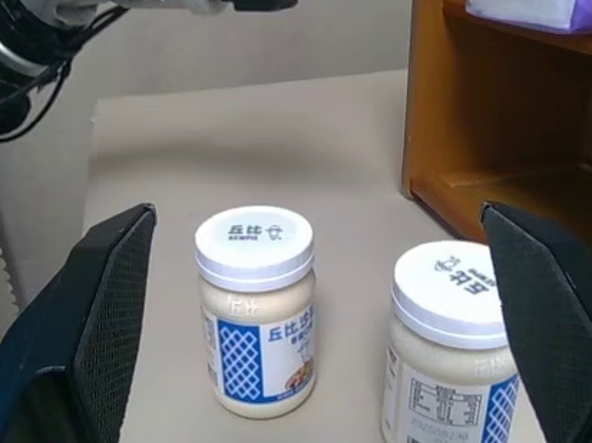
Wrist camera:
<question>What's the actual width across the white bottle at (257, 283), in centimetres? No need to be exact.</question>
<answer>Maybe 5 cm.</answer>
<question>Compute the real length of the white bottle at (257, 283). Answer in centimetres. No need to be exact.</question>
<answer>Best guess, 10 cm.</answer>
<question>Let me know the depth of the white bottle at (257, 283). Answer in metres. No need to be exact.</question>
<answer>It's 0.24 m away.</answer>
